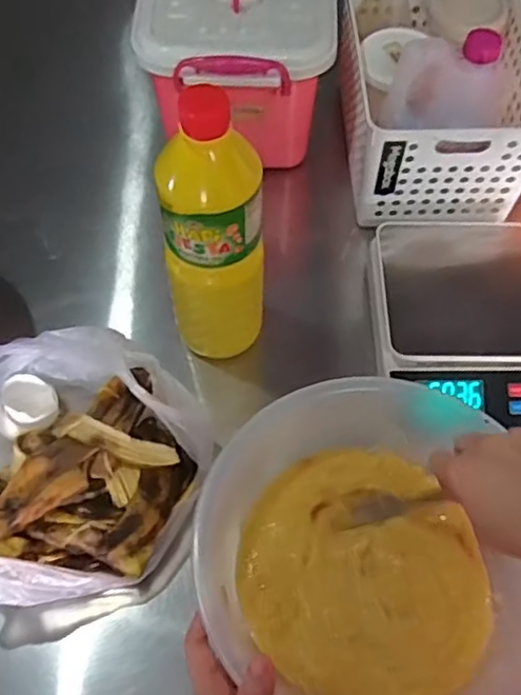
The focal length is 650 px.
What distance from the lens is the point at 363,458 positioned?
0.518 metres

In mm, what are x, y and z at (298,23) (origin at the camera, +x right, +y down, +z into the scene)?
(35, -294, 609)

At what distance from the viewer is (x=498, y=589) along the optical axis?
47.0cm

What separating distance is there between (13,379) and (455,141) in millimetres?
439

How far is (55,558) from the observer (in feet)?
1.612

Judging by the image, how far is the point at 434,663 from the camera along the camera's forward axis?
1.461 ft

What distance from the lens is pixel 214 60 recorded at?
60.5 cm

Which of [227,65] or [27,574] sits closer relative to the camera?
[27,574]

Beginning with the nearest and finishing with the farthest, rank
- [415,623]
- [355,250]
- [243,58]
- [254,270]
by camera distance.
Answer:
[415,623]
[254,270]
[243,58]
[355,250]

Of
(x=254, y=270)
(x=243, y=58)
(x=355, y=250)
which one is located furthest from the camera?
(x=355, y=250)

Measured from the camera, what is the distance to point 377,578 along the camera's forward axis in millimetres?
475

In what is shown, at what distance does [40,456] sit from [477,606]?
34.1cm

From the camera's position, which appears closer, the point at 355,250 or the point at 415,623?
the point at 415,623

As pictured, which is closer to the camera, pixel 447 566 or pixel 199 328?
pixel 447 566

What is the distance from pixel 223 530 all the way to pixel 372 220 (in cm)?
37.4

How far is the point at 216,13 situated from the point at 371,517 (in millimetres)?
485

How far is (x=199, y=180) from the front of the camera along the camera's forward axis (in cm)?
45.6

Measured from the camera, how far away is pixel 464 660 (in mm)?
447

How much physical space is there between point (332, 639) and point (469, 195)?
441 mm

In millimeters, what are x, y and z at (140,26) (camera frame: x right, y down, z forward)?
(-114, -303, 633)

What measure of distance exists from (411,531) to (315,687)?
133mm

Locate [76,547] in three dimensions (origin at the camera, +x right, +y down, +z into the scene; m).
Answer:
(-0.137, 0.149, 0.481)

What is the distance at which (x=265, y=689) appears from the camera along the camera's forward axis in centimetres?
35.5
